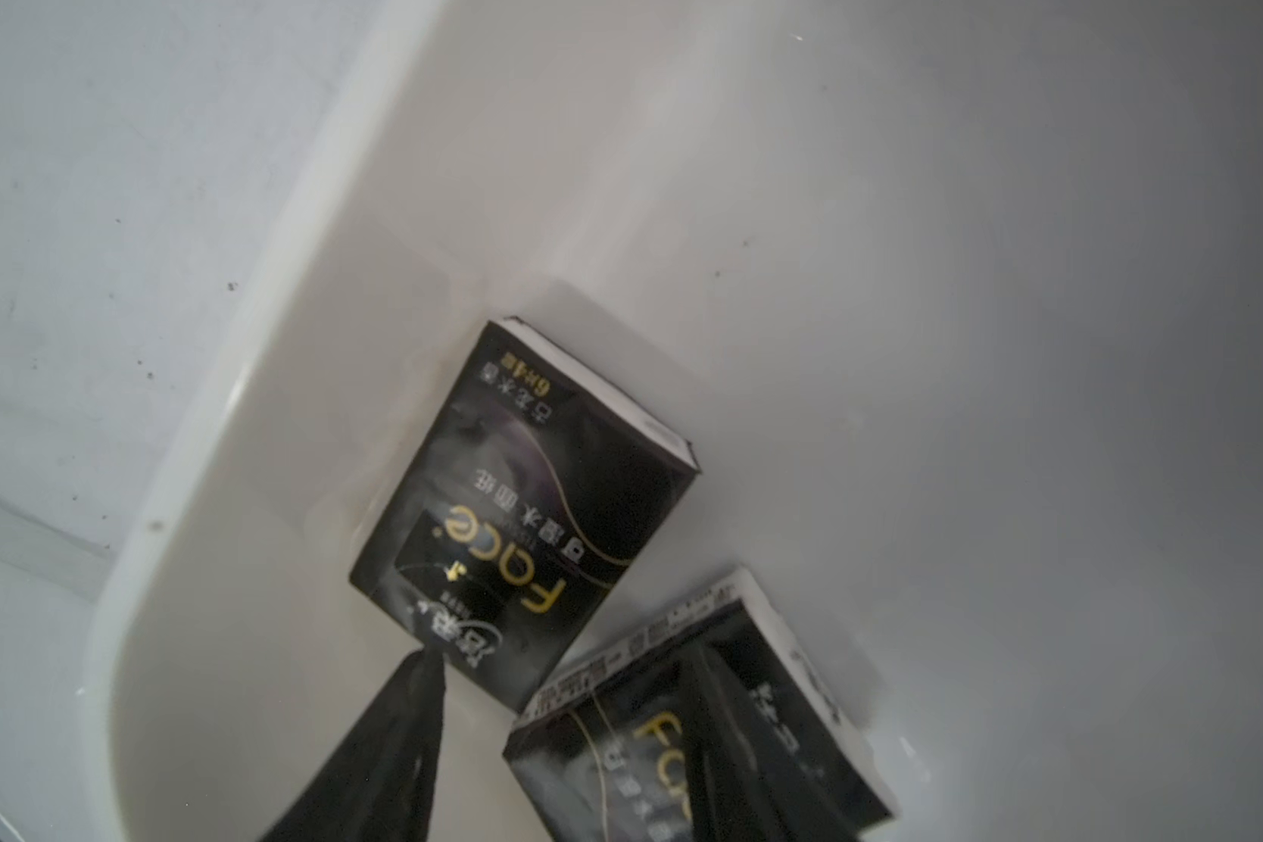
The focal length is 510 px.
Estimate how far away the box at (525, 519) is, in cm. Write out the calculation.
Physical size ≈ 4.4 cm
Edge pixels: (423, 443), (612, 585)
Size in pixels = √((612 - 423)² + (585 - 443)²) = 236 px
Depth = focal length × physical size / size in pixels = 510 × 4.4 / 236 = 9.5 cm
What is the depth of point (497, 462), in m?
0.095
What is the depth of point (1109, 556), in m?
0.099
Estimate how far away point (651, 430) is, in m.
0.096
